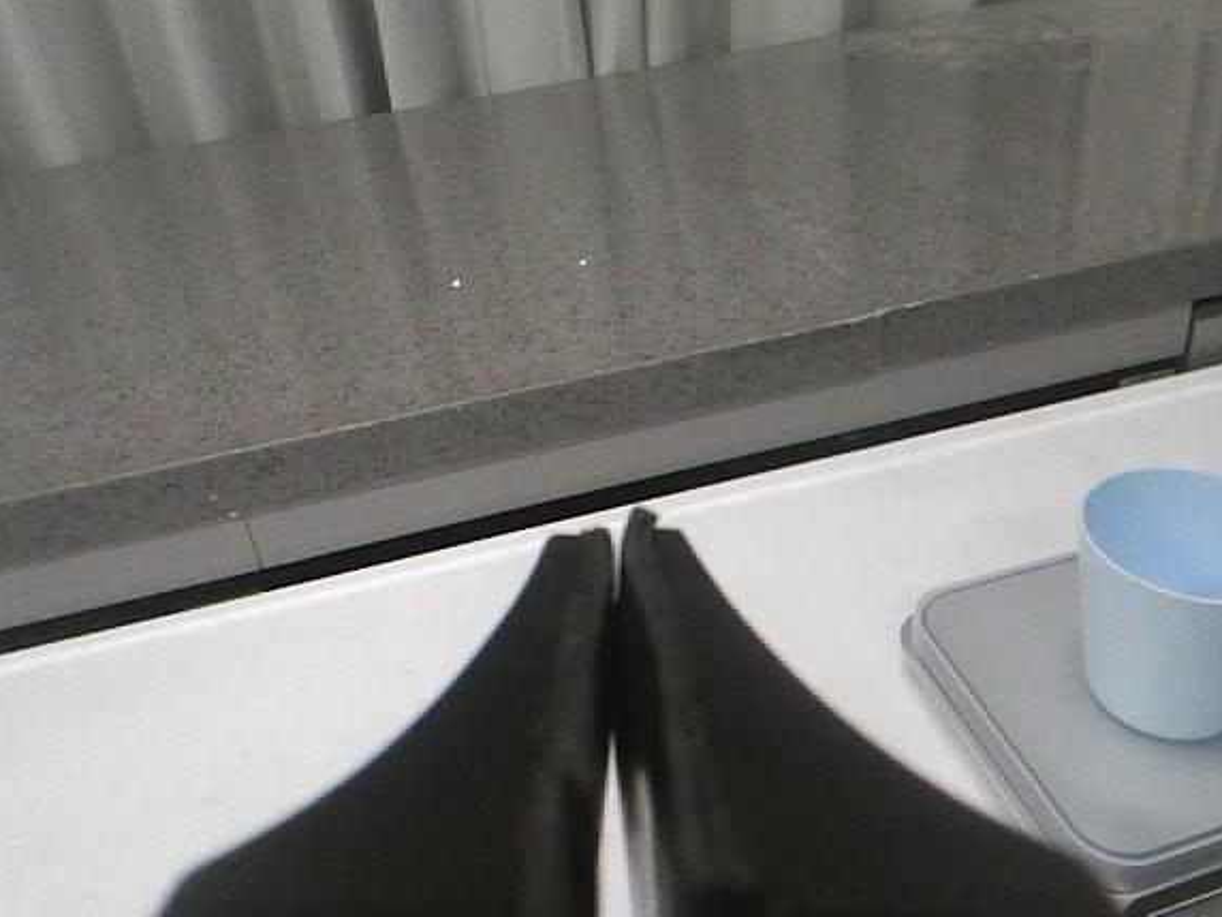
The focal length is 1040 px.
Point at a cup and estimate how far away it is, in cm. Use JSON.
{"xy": [1188, 554], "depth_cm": 40.9}
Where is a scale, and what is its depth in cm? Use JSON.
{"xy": [1182, 826], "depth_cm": 37.5}
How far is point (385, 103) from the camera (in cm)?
114.5
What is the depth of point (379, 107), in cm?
114.3
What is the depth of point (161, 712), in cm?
52.3
